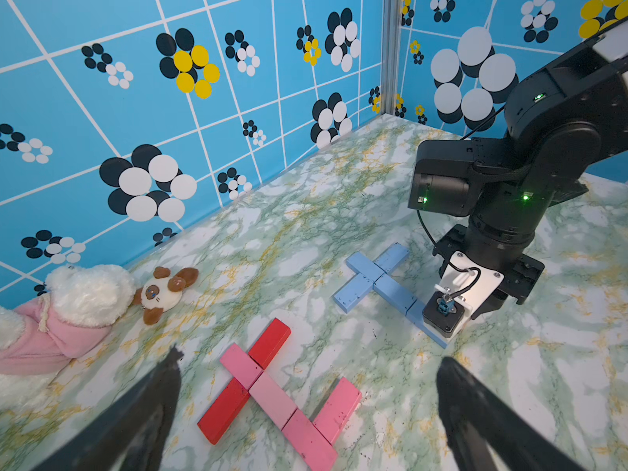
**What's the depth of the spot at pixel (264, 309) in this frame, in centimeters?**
I'd estimate 43.8 centimeters.

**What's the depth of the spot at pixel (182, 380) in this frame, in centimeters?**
I'd estimate 37.7 centimeters.

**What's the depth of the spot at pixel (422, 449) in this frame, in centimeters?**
I'd estimate 30.6 centimeters.

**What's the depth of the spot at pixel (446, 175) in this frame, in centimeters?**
I'd estimate 25.9 centimeters.

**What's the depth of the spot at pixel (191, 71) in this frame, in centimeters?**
I'd estimate 48.7 centimeters.

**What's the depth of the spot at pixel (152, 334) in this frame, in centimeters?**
I'd estimate 42.8 centimeters.

